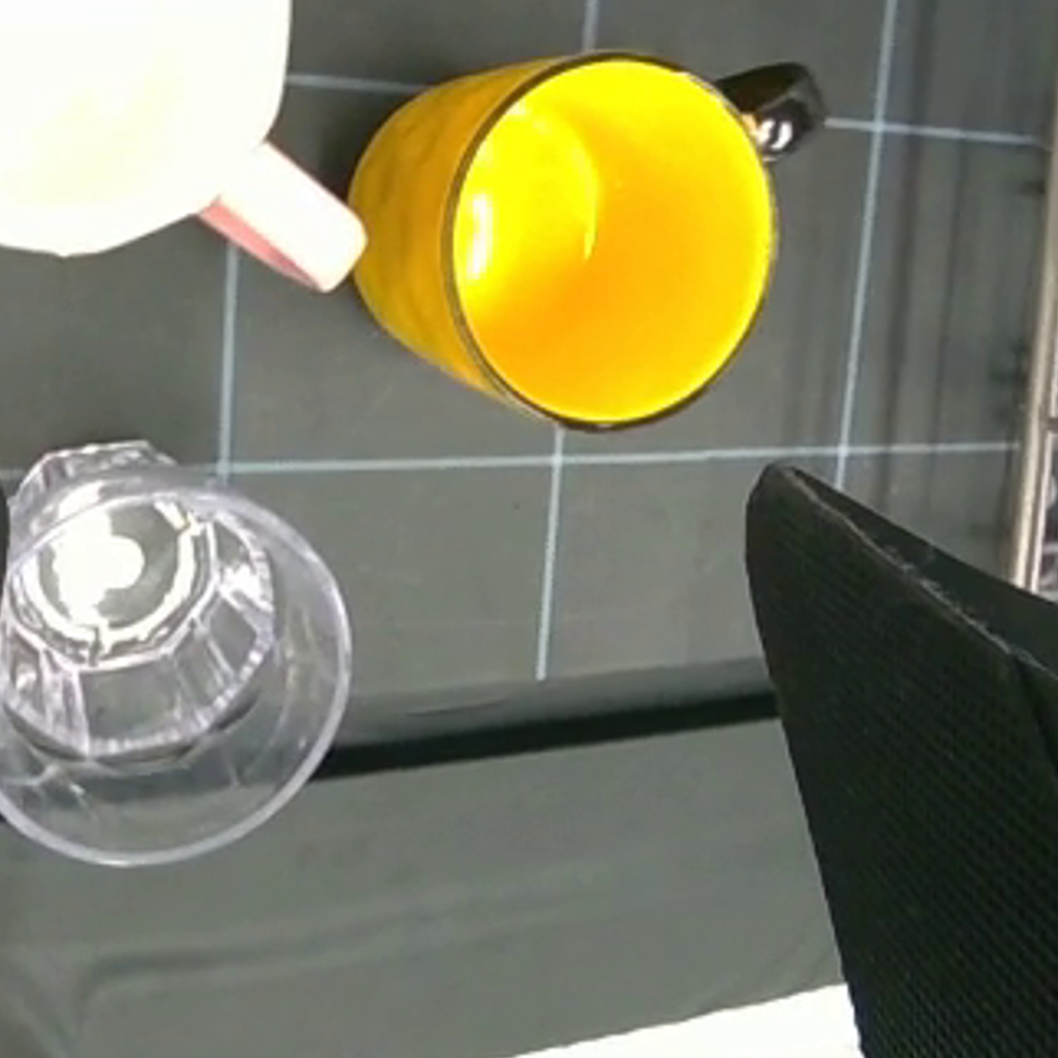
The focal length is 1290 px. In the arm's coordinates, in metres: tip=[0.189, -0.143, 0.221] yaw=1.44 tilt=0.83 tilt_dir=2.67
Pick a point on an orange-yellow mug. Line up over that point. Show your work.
Orange-yellow mug: at (566, 215)
Where the gripper would land: (106, 332)
Offset right in the image ~ 0.132 m
Offset up in the image ~ 0.031 m
Image right, in the arm's axes = (cos(yaw), sin(yaw)) = (cos(1.44), sin(1.44)) = (0.130, 0.991)
Image up, in the arm's axes = (-sin(yaw), cos(yaw)) = (-0.991, 0.130)
Move = offset right * image right + offset up * image up = 0.132 * (0.130, 0.991) + 0.031 * (-0.991, 0.130) = (-0.014, 0.135) m
New position = tip + move = (0.189, -0.143) + (-0.014, 0.135) = (0.175, -0.008) m
Distance to move = sqrt((-0.014)**2 + 0.135**2) = 0.136 m
Lined up before moving (within 0.02 m)? 0.136 >= 0.02, so no
